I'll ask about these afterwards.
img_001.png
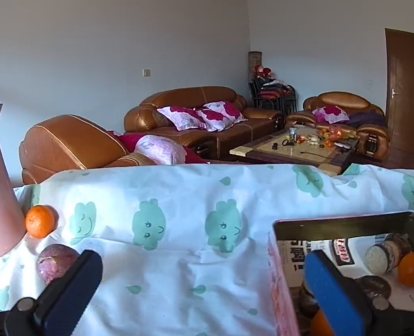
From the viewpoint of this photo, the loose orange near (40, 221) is 27.2cm away.
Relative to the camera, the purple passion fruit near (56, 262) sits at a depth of 17.7cm.
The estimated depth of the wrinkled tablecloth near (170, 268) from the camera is 23.3cm.
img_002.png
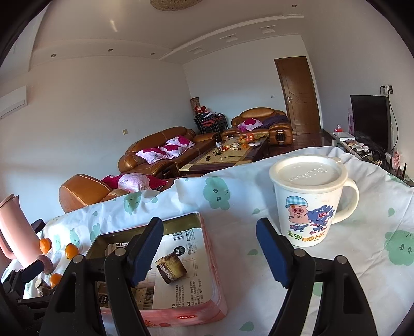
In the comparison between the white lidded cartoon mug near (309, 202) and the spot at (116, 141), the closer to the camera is the white lidded cartoon mug near (309, 202).
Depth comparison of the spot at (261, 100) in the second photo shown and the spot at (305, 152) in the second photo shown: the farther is the spot at (261, 100) in the second photo shown.
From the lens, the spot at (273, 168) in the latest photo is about 18.4cm away.
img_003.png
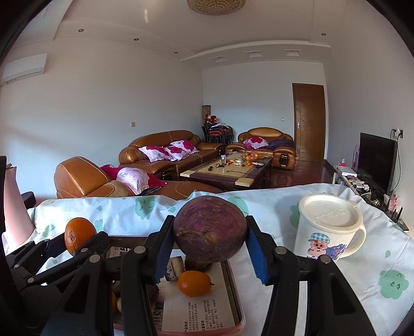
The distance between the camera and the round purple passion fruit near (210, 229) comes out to 8.7cm.
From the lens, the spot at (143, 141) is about 258.6cm away.
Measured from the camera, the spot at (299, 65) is 290.9cm away.
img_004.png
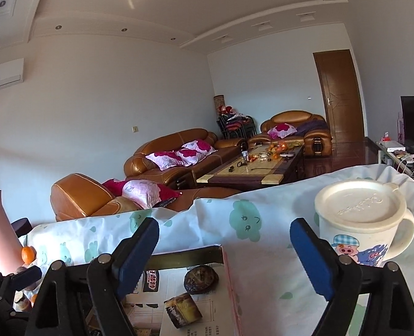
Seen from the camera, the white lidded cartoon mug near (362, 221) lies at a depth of 11.2cm.
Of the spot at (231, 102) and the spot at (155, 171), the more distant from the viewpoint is the spot at (231, 102).
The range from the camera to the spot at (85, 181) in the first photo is 31.8cm.
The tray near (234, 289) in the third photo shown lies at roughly 15.8cm from the camera.
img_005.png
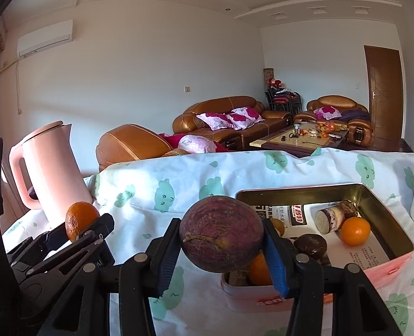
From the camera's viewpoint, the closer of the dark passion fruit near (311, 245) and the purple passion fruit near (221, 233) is the purple passion fruit.
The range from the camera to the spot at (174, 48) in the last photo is 242.1cm.
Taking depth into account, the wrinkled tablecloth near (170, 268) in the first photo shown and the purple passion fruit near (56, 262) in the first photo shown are 11.5cm apart.
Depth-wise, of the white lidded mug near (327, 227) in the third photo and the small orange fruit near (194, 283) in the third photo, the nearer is the white lidded mug.
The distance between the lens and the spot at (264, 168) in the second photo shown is 28.5cm.
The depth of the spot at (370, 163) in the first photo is 268.6cm.
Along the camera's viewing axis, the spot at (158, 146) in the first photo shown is 134.7cm out.
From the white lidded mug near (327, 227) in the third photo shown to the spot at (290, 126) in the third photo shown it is 425.4cm.
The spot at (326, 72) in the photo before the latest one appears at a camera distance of 308.0cm.
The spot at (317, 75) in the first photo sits 378.9cm from the camera.
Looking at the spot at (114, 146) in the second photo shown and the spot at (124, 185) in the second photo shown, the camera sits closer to the spot at (124, 185) in the second photo shown.
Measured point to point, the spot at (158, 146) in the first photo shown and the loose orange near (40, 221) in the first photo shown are 109.3cm apart.
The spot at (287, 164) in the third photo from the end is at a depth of 295.6cm.
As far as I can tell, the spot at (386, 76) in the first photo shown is 306.7cm from the camera.
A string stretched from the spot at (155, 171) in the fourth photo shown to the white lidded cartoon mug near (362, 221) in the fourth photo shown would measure 235.6cm.
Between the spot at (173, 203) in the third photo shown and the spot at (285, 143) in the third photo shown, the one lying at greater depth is the spot at (285, 143) in the third photo shown.
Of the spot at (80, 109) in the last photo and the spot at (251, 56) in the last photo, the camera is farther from the spot at (251, 56) in the last photo.
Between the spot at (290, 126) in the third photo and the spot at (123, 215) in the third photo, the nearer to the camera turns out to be the spot at (123, 215) in the third photo.
